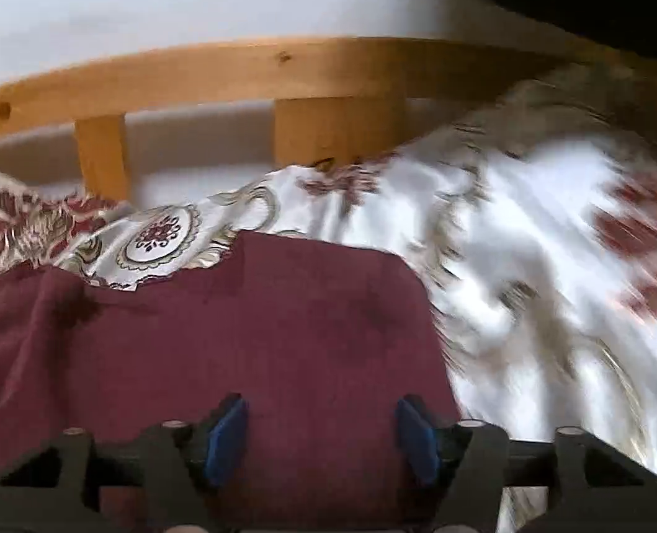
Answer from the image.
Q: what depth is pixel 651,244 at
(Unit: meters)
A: 0.190
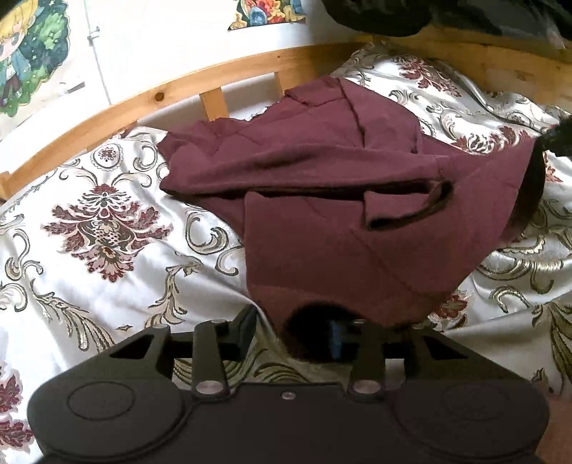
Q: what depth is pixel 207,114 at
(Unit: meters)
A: 0.498
